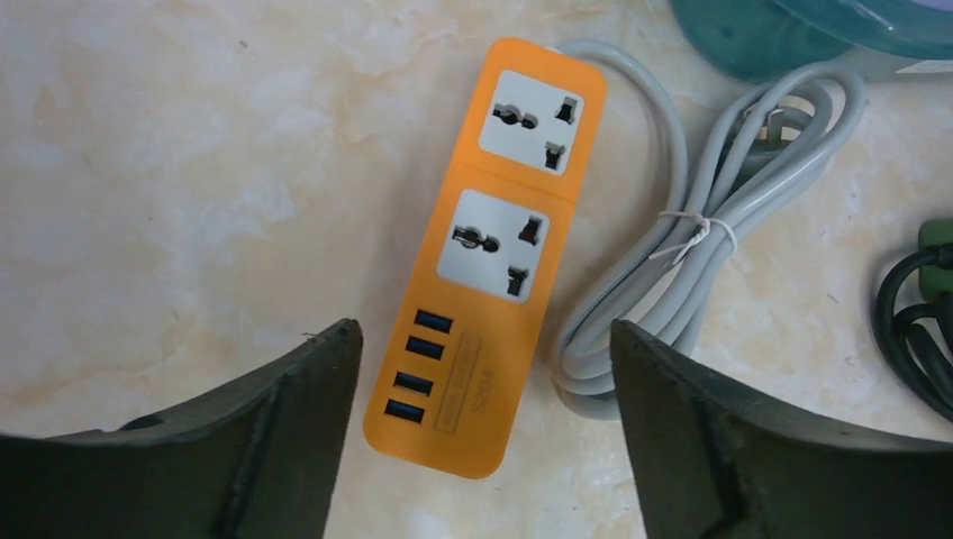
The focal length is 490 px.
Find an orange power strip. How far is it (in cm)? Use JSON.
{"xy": [451, 381], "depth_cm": 16.5}
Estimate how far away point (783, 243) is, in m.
0.235
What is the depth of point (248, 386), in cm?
9.2
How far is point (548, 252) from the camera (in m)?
0.178
